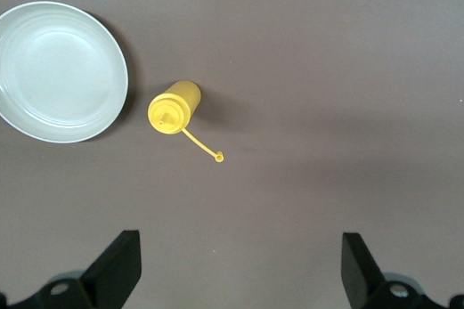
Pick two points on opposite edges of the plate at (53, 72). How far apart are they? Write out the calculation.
True size ≈ 19.8 cm
Edge pixels: (53, 2), (53, 142)
Size in pixels = 142 − 2 = 140 px
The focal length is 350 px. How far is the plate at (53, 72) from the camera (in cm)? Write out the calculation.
Depth = focal length × true size / size in pixels = 350 × 19.8 / 140 = 49.5 cm
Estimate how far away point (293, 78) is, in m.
0.532
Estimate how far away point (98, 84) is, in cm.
50.3
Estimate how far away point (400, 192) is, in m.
0.594
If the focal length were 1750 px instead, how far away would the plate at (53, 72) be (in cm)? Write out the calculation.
Depth = focal length × true size / size in pixels = 1750 × 19.8 / 140 = 247.5 cm
